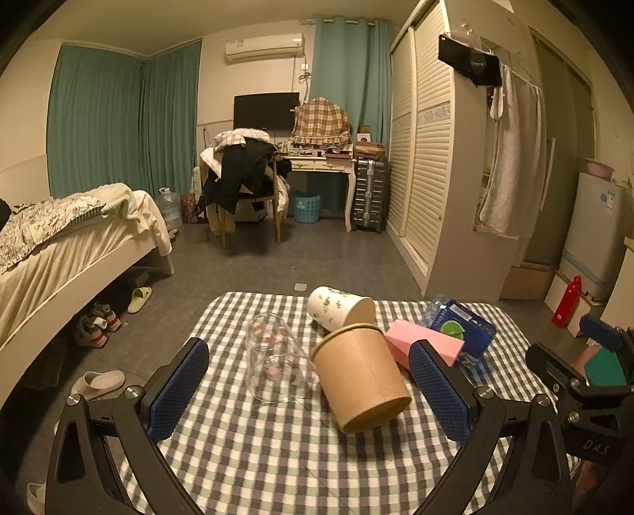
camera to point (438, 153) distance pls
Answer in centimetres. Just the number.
117.3
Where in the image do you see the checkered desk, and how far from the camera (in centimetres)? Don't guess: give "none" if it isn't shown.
(277, 455), 17.8 centimeters
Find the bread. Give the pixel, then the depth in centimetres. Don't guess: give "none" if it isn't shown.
none
